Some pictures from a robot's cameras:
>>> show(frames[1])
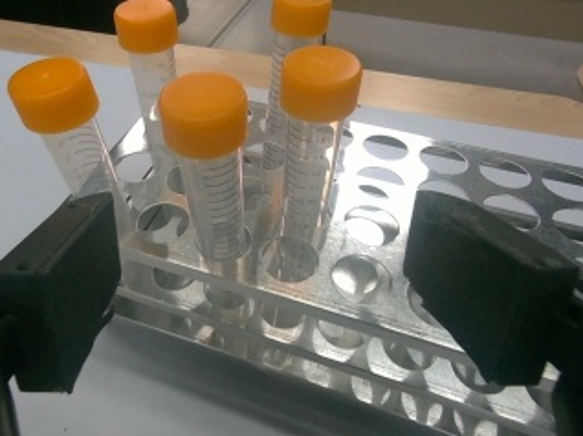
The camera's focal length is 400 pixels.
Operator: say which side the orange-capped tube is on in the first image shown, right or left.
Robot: left
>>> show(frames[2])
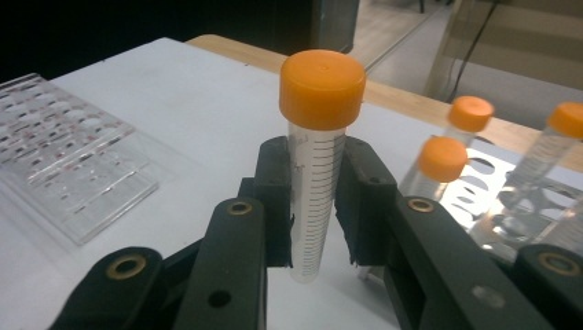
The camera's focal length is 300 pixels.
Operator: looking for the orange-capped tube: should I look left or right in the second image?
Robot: right
